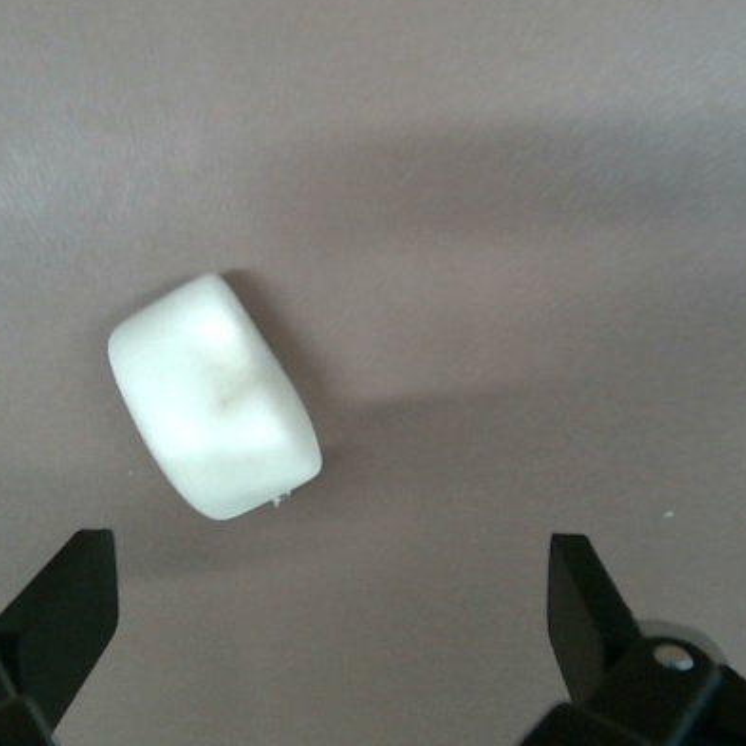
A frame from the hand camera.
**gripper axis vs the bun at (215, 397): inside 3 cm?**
no

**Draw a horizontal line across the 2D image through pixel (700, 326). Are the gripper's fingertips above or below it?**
below

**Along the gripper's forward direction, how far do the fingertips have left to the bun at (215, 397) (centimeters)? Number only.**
2.5

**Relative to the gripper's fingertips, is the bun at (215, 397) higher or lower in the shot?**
higher

